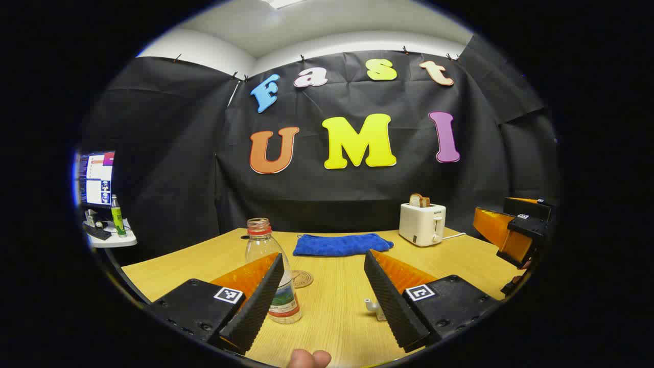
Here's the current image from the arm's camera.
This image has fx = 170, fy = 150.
> Which lies at a shorter distance from the camera: the white toaster at <421, 224> or the blue cloth at <342, 244>?
white toaster
> Which lies at a shorter distance from the camera: pixel <427, 137> or the round coaster at <302, 279>?
round coaster at <302, 279>
> Which lies at a shorter distance from the camera: pixel <273, 209> or pixel <298, 272>?
pixel <298, 272>
> Which lies at a shorter distance from the camera: pixel <442, 134> or pixel <390, 270>?
pixel <390, 270>
> Which lies at a shorter distance from the camera: pixel <280, 300> or pixel <322, 84>?
pixel <280, 300>
> Not the pixel distance, the real one: how far is the blue cloth at <342, 244> from pixel <390, 270> in m? Digits only.
0.440
